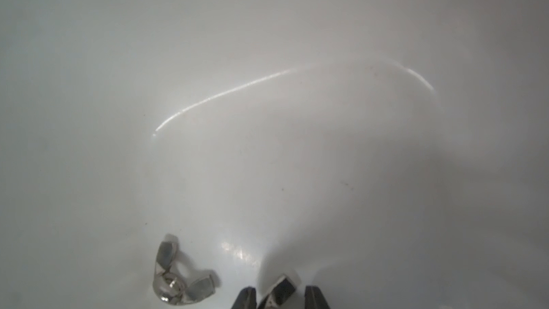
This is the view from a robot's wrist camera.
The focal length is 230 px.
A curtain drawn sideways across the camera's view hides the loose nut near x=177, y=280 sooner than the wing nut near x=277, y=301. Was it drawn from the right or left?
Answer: Left.
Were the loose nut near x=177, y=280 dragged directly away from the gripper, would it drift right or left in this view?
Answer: Left.
